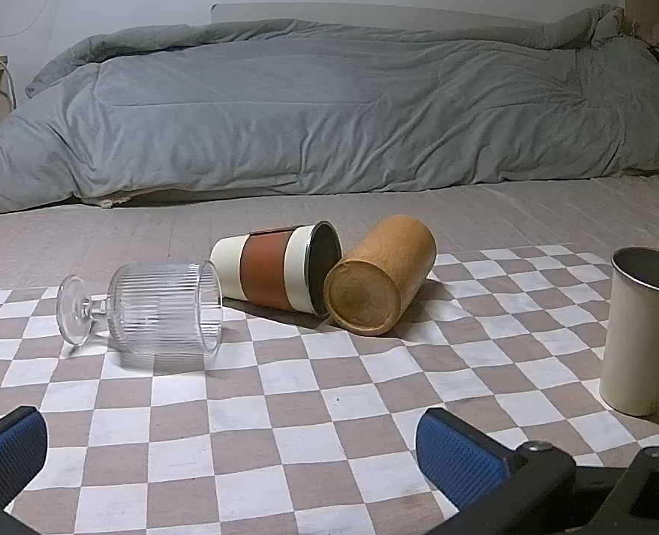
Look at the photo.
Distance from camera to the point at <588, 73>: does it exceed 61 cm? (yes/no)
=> yes
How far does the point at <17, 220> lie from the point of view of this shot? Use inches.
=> 36
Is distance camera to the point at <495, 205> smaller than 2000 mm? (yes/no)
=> yes
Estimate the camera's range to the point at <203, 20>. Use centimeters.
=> 136
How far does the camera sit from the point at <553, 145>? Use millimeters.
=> 1280
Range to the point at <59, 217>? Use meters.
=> 0.96
